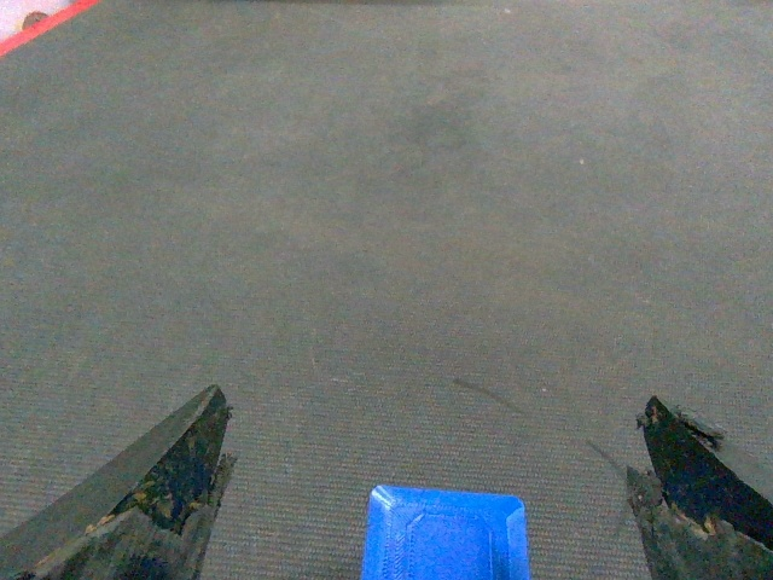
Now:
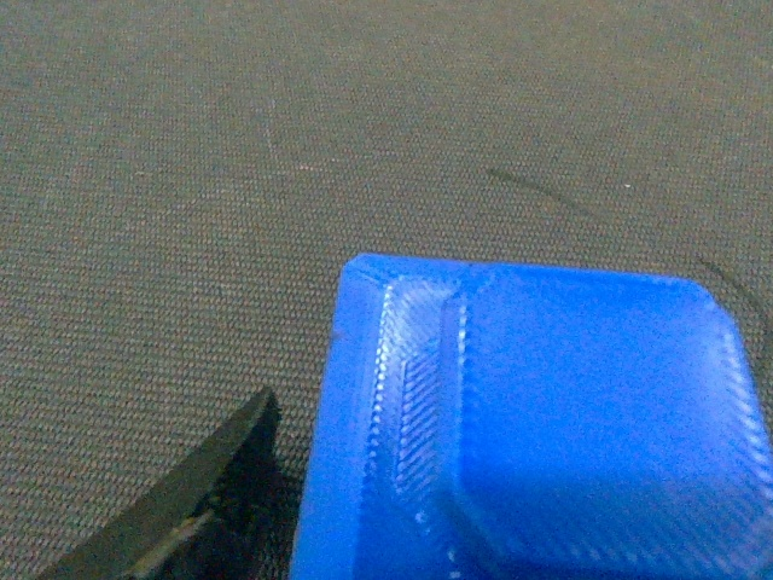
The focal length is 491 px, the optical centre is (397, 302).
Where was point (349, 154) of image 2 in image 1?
[365, 368]
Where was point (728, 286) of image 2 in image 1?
[606, 462]
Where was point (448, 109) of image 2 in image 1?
[429, 334]
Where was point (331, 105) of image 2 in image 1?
[352, 332]
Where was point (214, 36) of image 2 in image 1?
[273, 279]
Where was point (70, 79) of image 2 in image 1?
[181, 314]
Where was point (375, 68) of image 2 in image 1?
[380, 302]
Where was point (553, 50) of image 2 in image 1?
[498, 286]
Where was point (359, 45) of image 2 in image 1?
[369, 285]
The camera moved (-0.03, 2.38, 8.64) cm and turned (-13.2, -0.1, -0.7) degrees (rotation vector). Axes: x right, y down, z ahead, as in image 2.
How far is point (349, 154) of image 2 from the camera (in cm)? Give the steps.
In image 1: (365, 368)
Lens distortion: small
Corrected for the turn = (365, 368) rotated by (13.2, 0.1, 0.7) degrees = (366, 254)
Parallax in y = 254 − 154 = 100 px
Pixels from centre = 254 − 302 = -48 px
Depth = (focal length × move down − pixels from centre × move ahead) / parallax = (491 × 2.38 − (-48) × 8.64) / 100 = (1168.58 − (-414.72)) / 100 = 1583.3 / 100 = 15.8 cm
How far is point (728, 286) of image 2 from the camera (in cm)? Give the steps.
In image 1: (606, 462)
Lens distortion: small
Corrected for the turn = (606, 462) rotated by (13.2, 0.1, 0.7) degrees = (596, 346)
Parallax in x = 596 − 728 = -132 px
Pixels from centre = 596 − 397 = 199 px
Depth = (focal length × move right − pixels from centre × move ahead) / parallax = (491 × (-0.03) − 199 × 8.64) / (-132) = (-14.73 − 1719.36) / (-132) = -1734.09 / (-132) = 13.1 cm
